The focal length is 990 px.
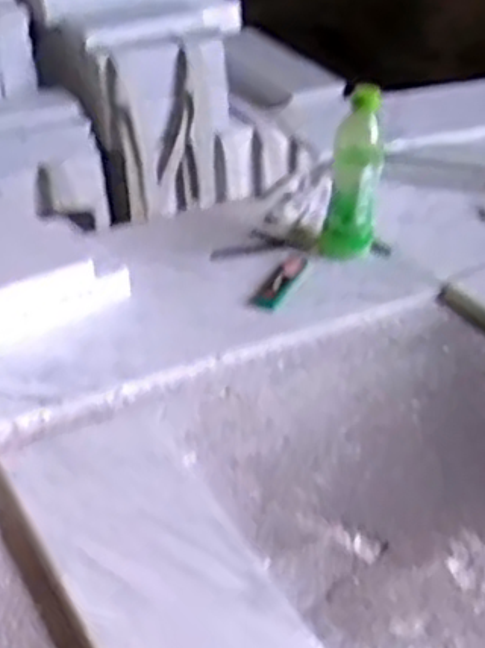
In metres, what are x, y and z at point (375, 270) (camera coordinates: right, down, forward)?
(0.157, -0.063, 1.179)

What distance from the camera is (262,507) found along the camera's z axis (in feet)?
2.918

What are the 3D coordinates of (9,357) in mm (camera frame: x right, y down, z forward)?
(-243, 35, 1025)

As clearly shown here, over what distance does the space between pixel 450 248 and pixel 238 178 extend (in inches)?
43.40

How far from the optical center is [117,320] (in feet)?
3.530

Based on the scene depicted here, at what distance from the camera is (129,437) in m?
0.928

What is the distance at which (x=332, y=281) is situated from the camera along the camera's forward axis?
1.157 meters

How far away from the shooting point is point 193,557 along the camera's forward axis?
2.669ft

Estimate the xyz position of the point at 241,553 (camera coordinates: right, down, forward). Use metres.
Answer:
(-0.001, 0.194, 0.827)

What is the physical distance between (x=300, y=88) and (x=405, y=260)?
1.248 meters

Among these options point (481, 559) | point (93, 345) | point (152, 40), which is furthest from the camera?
point (152, 40)

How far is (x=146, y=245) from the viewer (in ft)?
3.909

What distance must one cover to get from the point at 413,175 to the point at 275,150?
38.19 inches

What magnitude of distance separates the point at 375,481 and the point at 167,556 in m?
0.218

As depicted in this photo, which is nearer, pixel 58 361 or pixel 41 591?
pixel 41 591

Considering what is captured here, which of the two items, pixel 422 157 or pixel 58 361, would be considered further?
pixel 422 157

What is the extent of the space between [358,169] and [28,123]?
1.261m

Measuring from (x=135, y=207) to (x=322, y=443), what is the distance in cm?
142.1

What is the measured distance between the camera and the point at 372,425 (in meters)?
0.983

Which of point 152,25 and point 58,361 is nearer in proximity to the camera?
point 58,361

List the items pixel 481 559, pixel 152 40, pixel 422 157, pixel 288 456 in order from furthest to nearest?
pixel 152 40, pixel 422 157, pixel 288 456, pixel 481 559

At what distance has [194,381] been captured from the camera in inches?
40.38

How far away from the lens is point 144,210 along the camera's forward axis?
2.288 m
